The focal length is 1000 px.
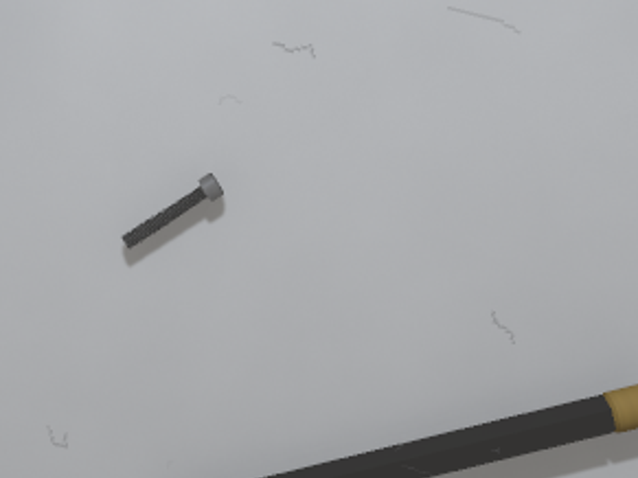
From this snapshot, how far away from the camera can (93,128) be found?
9.32 inches

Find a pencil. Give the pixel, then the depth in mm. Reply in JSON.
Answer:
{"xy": [419, 459], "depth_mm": 245}

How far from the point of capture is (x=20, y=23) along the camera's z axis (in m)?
0.23

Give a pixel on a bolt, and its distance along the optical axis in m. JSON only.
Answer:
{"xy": [174, 211], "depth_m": 0.237}

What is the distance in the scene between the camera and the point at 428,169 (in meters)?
0.25

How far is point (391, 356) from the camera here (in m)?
0.25
